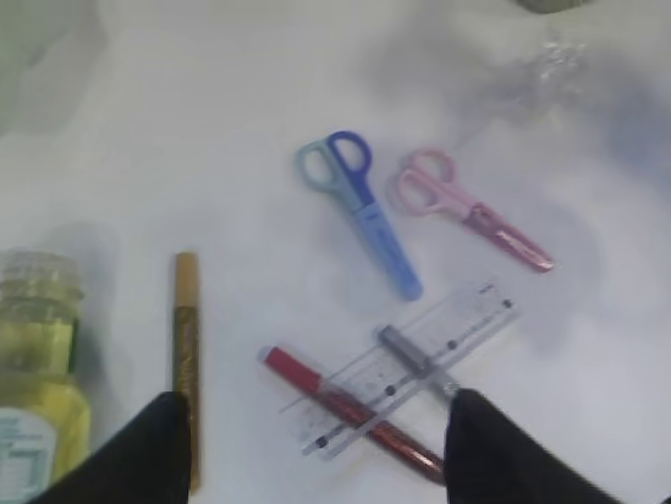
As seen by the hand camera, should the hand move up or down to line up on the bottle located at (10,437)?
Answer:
down
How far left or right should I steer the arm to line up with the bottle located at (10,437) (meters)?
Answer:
left by 0.128 m
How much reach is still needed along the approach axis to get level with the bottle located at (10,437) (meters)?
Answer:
~0.110 m
